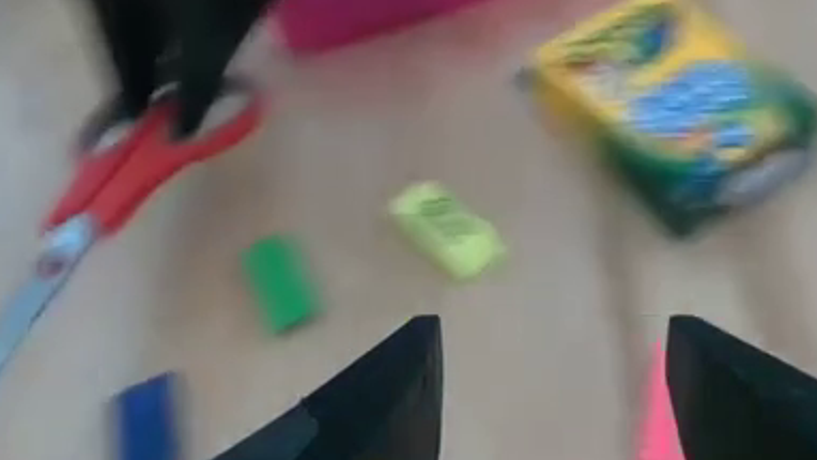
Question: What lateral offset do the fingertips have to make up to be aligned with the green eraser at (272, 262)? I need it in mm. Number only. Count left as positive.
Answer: 101

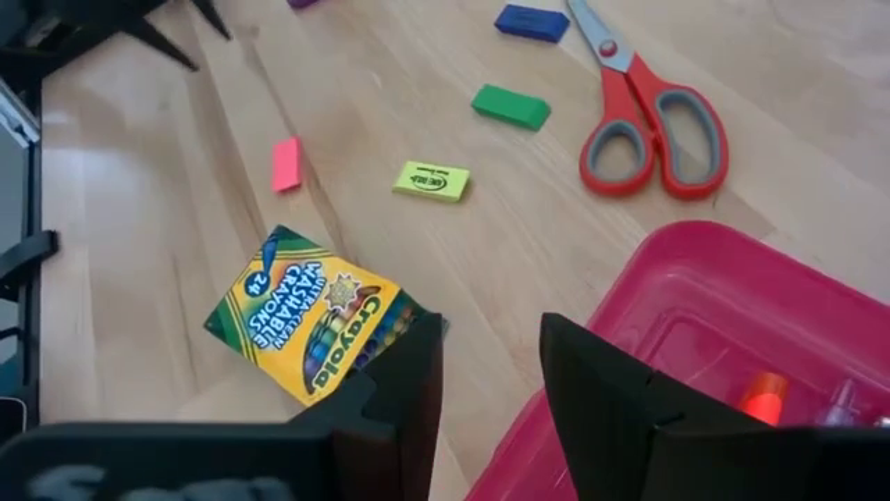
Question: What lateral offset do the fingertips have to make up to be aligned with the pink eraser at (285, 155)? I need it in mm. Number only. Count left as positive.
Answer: 127

